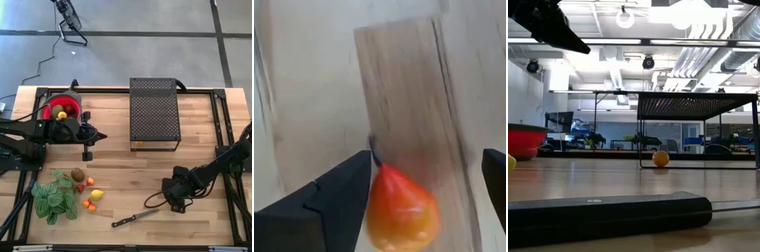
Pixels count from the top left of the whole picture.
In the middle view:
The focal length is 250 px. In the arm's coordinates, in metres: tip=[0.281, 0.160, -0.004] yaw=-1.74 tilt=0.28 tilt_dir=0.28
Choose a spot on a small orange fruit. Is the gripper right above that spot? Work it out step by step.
Small orange fruit: at (397, 208)
Where the gripper would land: (431, 155)
Offset right in the picture ≈ -0.013 m
Offset up in the picture ≈ -0.016 m
Picture right, in the arm's axes = (cos(yaw), sin(yaw)) = (cos(-1.74), sin(-1.74)) = (-0.168, -0.986)
Picture up, in the arm's axes = (-sin(yaw), cos(yaw)) = (0.986, -0.168)
Move = offset right × picture right + offset up × picture up = -0.013 × (-0.168, -0.986) + (-0.016) × (0.986, -0.168) = (-0.014, 0.016) m
New position = tip + move = (0.281, 0.160) + (-0.014, 0.016) = (0.267, 0.176) m
Length of the move = √((-0.014)² + 0.016²) = 0.021 m
Lined up (within 0.02 m)? 0.021 ≥ 0.02, so no
